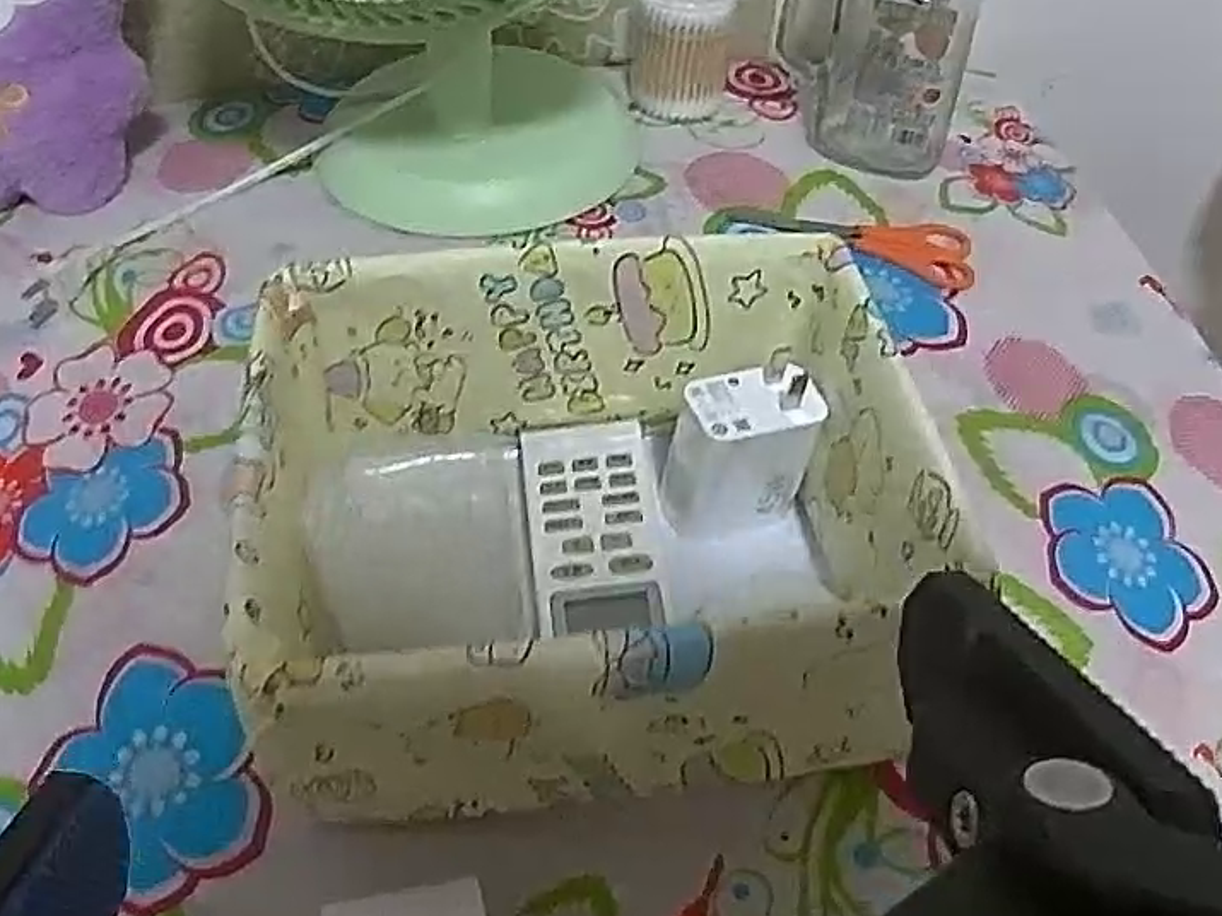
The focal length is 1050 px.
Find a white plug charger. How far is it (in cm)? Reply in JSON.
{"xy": [746, 438], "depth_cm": 33.6}
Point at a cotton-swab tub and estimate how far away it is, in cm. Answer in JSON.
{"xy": [681, 45], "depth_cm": 54.0}
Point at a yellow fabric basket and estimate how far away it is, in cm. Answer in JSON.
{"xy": [583, 737], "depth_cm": 26.9}
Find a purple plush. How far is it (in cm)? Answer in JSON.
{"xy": [28, 11], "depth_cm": 44.8}
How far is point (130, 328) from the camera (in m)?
0.461
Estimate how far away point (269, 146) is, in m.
0.557
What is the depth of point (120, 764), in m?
0.323
